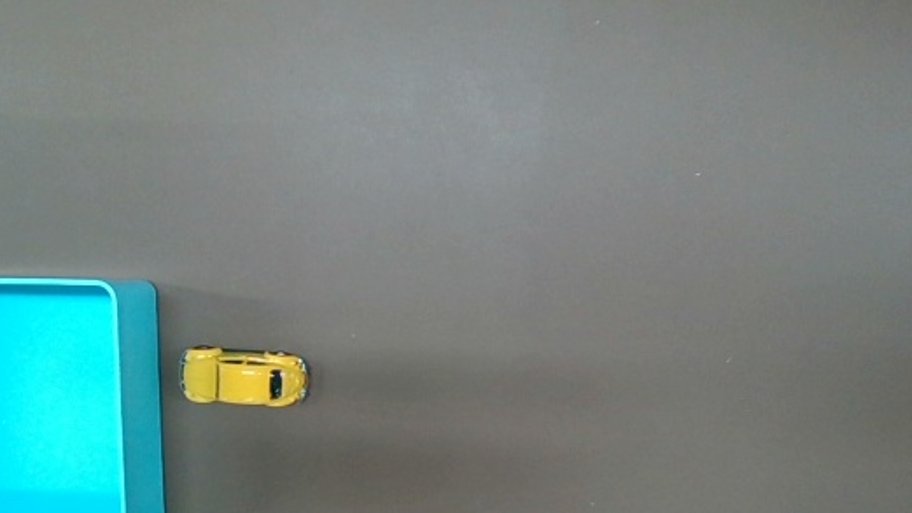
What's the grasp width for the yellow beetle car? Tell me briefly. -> I'd put it at 46 millimeters.
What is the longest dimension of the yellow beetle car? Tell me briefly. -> Maybe 112 millimeters.
